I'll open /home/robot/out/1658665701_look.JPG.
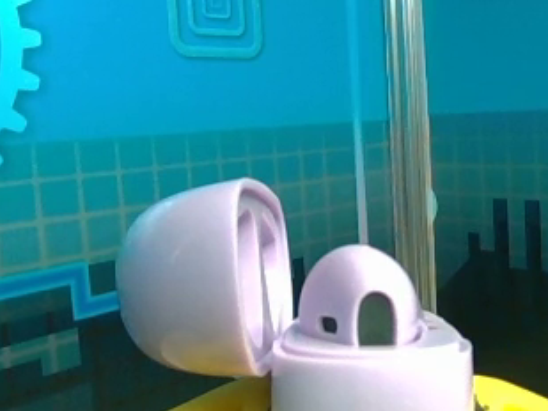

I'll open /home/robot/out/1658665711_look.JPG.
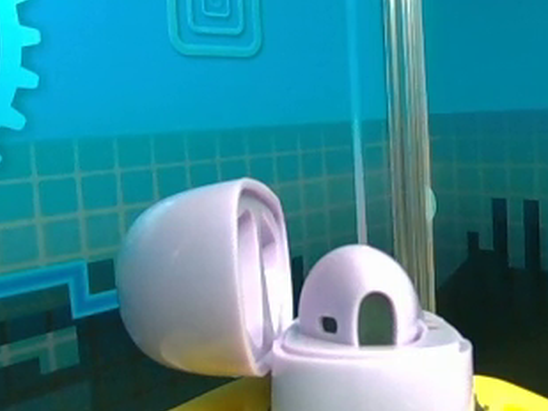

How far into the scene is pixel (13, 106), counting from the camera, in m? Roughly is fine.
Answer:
0.59 metres
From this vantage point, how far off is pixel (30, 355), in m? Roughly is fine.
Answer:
0.61 metres
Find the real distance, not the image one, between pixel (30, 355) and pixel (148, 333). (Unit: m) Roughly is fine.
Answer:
0.57 metres
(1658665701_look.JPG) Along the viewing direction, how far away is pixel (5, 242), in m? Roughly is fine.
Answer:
0.59 metres
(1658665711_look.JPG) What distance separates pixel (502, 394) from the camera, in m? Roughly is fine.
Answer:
0.08 metres
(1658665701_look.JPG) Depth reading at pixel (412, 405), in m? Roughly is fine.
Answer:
0.06 metres
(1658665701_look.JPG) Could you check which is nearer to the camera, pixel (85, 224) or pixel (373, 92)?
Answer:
pixel (85, 224)
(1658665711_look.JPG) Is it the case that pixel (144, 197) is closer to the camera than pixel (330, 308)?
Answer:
no
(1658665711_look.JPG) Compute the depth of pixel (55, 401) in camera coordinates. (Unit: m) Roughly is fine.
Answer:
0.63 metres
